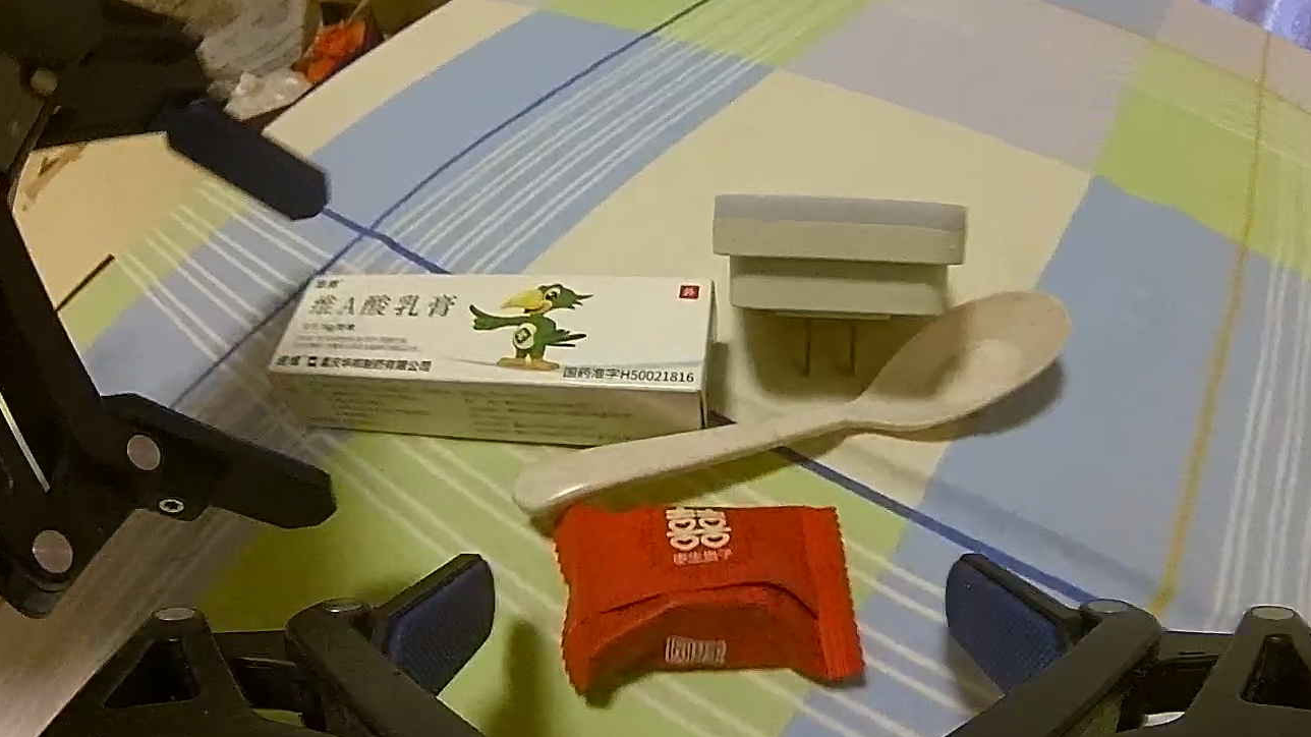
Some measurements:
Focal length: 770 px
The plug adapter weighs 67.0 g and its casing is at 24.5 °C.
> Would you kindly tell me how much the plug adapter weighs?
The plug adapter weighs 67.0 g.
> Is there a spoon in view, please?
Yes, there is.
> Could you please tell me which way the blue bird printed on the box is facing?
The bird is actually green; it faces left.
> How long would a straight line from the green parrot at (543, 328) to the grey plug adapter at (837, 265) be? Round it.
about 8 cm
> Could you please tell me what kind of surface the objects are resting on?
They are resting on a patterned cloth with blue, green and cream blocks and stripes.
